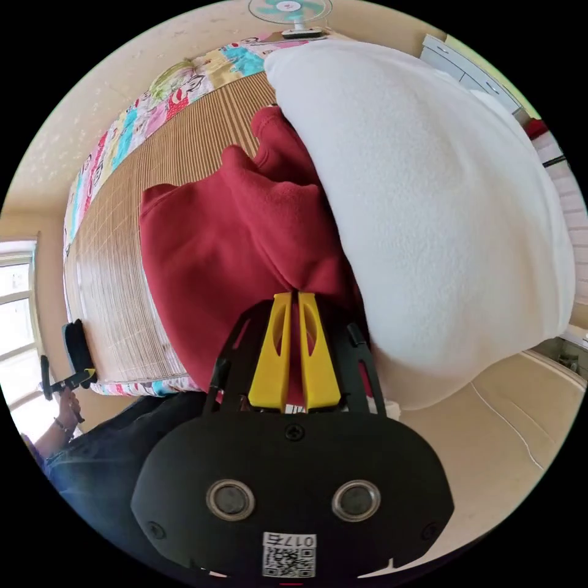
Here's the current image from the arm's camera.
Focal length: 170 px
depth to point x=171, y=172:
16 in
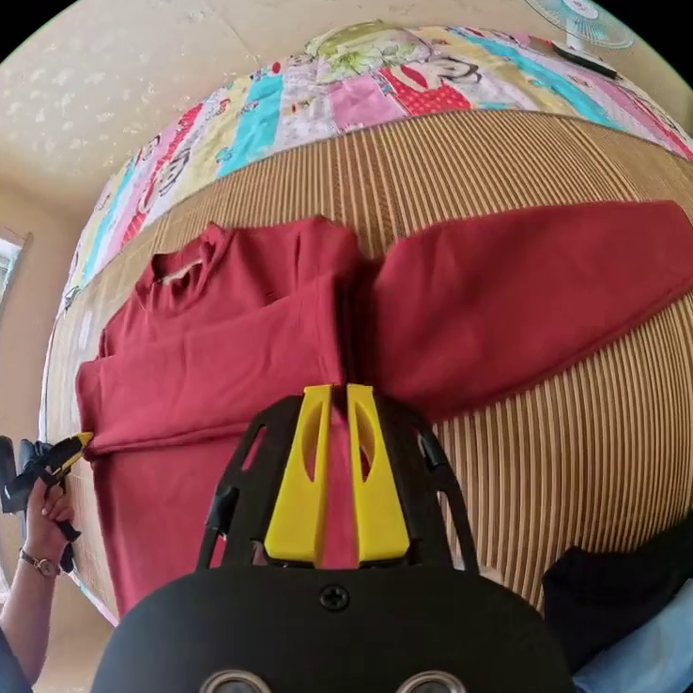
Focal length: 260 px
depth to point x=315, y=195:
13 in
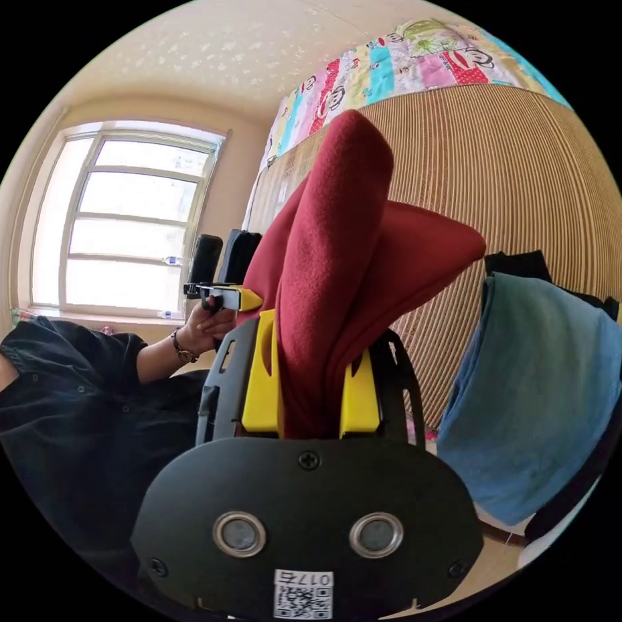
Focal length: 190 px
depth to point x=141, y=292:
54 in
